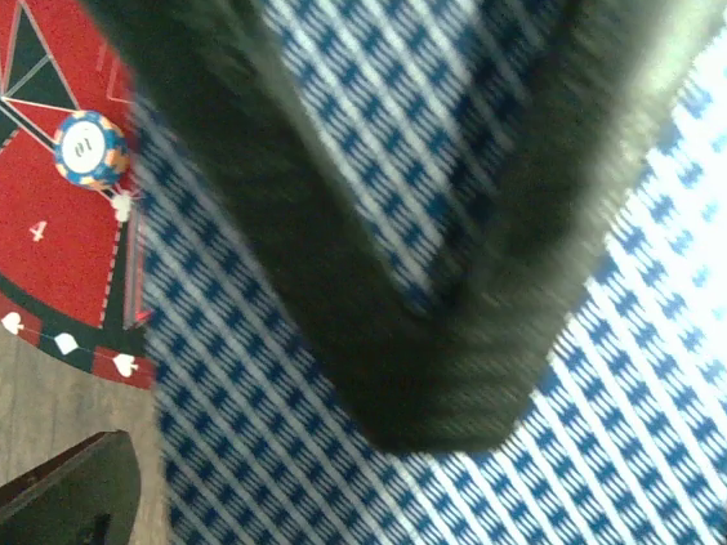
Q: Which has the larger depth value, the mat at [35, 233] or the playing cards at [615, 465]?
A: the mat
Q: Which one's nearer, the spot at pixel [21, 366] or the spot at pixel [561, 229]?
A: the spot at pixel [561, 229]
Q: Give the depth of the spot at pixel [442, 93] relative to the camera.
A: roughly 4.6 cm
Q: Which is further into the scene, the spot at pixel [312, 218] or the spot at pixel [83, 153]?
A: the spot at pixel [83, 153]
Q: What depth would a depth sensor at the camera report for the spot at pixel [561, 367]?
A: roughly 5.0 cm
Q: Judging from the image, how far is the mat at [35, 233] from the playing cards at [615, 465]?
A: roughly 33.1 cm
